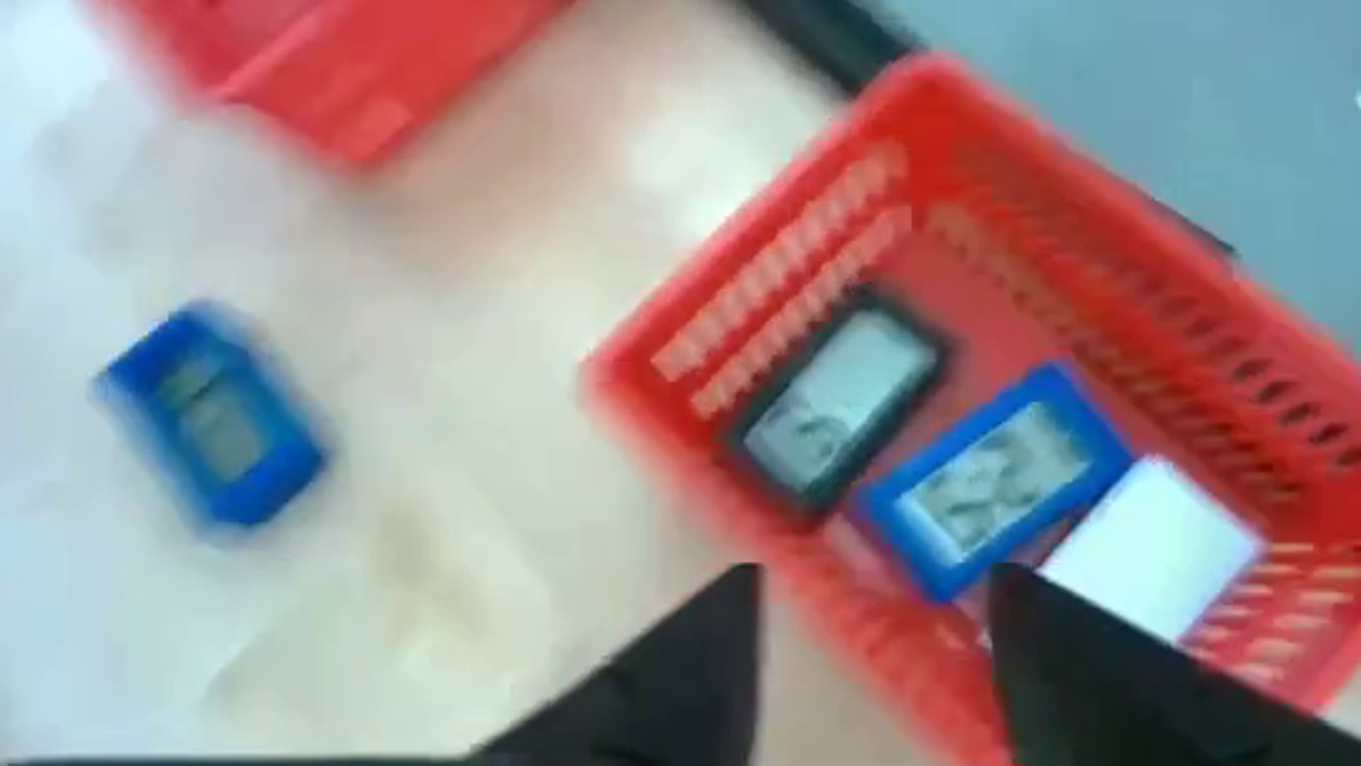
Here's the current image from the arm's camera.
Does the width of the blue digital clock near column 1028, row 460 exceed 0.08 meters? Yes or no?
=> no
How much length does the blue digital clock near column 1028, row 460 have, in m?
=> 0.060
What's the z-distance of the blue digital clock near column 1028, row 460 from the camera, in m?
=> 0.203
